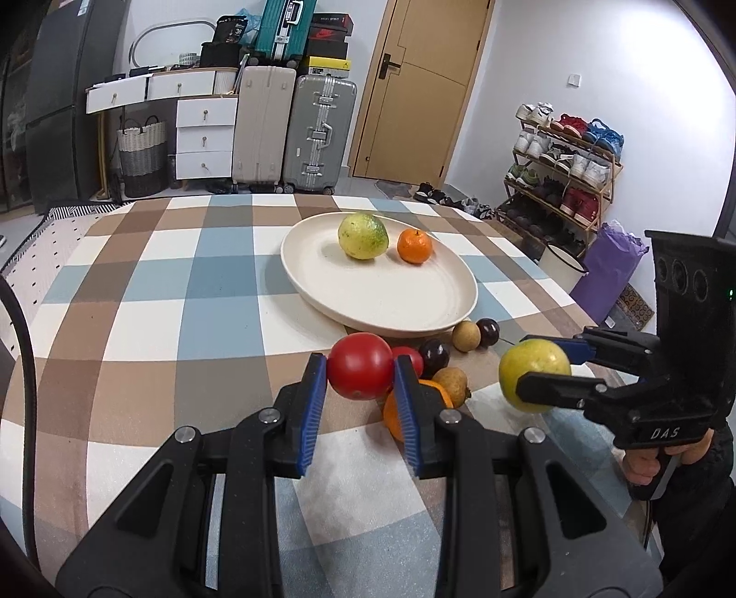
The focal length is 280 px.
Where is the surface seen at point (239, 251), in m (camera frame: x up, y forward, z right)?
(0.039, 0.275, -0.126)

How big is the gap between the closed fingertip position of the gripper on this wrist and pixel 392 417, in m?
0.048

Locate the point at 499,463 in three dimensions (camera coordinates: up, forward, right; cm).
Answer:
(-5.1, 6.3, 4.1)

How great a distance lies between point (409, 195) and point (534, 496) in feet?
7.123

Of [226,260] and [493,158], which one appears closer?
[226,260]

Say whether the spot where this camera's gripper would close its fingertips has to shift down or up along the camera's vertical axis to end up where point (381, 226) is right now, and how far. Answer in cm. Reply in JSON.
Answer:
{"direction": "up", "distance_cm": 9.8}

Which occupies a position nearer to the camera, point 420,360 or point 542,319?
point 420,360

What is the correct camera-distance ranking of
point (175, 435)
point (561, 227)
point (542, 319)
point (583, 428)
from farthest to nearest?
1. point (561, 227)
2. point (542, 319)
3. point (583, 428)
4. point (175, 435)

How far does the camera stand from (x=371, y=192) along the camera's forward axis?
1908 mm

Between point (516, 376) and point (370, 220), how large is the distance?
7.78 inches

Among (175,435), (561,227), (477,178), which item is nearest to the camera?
(175,435)

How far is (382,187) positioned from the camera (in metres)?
2.070

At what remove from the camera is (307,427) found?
7.8 centimetres

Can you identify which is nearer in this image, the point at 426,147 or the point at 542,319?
the point at 542,319

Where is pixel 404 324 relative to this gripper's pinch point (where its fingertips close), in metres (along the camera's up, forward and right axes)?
(0.004, 0.108, 0.038)

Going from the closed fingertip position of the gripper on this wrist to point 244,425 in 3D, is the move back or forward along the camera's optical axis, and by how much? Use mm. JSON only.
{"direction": "back", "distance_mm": 59}

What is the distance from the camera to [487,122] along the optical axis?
184.3cm

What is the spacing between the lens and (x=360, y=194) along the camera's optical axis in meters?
1.825

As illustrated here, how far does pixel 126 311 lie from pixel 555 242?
1.670 meters

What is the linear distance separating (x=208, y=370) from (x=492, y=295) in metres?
0.306

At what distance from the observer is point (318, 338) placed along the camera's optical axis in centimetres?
21.0

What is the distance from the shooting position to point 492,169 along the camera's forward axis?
189.4cm

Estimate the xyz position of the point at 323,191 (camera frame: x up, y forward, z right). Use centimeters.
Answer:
(58.7, 163.2, -22.1)

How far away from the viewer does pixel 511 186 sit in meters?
1.507

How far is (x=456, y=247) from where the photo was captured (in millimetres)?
399

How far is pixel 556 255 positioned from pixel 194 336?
130.8 centimetres

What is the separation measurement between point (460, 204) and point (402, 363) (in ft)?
6.238
